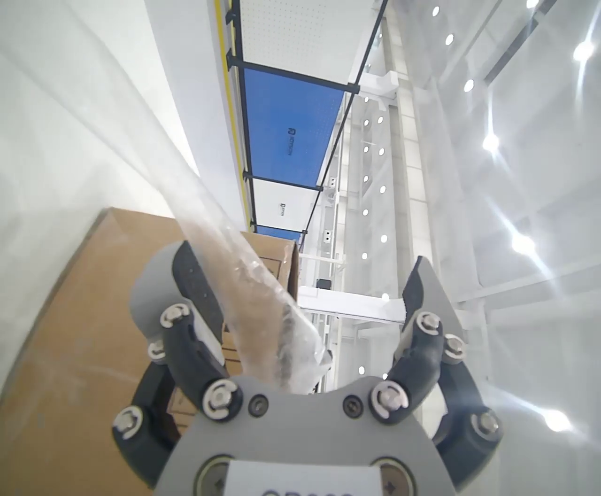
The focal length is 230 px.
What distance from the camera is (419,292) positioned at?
100 mm

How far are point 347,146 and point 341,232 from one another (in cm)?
305.1

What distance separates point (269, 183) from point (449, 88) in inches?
229.91

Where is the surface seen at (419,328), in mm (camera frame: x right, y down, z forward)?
(41, 29, 80)

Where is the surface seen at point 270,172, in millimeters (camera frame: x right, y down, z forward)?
(-483, -1062, 3106)

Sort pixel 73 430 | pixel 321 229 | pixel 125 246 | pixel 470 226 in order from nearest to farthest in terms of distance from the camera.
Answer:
pixel 73 430 → pixel 125 246 → pixel 470 226 → pixel 321 229

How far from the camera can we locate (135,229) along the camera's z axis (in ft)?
0.570

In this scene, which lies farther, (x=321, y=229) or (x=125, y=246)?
(x=321, y=229)

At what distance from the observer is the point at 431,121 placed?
593.7cm

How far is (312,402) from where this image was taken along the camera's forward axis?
5.9cm

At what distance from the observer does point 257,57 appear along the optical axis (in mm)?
1825

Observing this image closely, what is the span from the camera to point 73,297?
14.3cm

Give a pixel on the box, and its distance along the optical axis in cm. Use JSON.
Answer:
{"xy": [70, 352], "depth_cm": 12.8}

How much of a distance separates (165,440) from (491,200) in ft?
20.551

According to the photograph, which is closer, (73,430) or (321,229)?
(73,430)

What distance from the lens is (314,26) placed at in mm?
1590

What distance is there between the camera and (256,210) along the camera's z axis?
4022 mm

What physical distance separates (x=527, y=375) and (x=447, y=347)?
5367mm
